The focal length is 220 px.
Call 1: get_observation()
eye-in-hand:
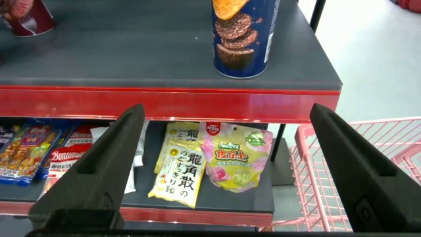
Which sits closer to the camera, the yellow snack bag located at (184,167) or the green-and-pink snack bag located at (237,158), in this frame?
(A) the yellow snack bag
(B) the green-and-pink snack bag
B
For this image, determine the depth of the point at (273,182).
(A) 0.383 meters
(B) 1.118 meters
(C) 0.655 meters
B
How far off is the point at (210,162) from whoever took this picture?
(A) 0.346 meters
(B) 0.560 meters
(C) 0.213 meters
B
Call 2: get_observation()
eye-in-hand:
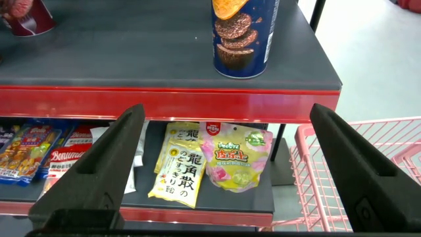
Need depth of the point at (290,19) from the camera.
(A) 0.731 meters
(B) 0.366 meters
B
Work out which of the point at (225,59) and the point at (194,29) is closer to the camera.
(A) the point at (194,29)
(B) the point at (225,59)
B
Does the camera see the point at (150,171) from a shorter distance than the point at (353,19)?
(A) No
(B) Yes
B
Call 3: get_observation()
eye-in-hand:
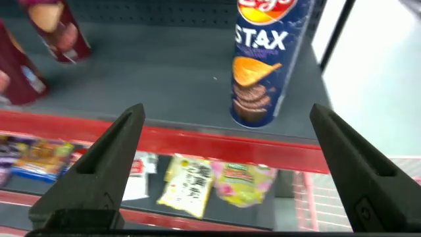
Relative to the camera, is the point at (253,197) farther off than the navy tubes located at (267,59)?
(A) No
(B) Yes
B
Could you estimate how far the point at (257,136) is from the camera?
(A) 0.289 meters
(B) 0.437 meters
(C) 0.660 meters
A
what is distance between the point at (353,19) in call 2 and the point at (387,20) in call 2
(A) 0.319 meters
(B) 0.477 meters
A
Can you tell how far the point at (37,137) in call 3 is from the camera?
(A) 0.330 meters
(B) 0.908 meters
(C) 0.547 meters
A
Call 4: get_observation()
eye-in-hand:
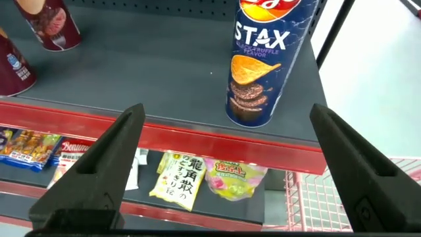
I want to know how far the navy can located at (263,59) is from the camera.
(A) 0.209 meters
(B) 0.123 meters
A
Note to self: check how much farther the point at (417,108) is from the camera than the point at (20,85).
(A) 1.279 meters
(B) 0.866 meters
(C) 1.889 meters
A
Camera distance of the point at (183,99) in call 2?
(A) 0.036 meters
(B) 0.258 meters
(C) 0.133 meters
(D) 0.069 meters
B
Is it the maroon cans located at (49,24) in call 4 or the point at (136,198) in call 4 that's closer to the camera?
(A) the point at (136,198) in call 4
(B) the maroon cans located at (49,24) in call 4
B
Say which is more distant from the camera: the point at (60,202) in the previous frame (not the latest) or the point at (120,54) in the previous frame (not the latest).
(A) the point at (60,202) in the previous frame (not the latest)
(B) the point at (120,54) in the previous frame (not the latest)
B
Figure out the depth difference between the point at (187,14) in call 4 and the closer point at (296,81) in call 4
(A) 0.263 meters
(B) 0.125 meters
B
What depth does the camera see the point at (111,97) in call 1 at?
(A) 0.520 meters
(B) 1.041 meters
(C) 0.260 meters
C
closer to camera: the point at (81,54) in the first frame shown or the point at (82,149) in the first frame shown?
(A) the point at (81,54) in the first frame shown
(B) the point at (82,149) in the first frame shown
A
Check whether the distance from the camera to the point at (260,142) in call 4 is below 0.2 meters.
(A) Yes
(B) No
B
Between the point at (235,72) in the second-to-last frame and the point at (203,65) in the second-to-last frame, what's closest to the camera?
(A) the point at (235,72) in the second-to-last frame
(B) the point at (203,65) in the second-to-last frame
A
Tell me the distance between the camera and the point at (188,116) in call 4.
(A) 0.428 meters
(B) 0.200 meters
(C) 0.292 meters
C
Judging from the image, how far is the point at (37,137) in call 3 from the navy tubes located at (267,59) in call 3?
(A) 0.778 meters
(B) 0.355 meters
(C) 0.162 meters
B
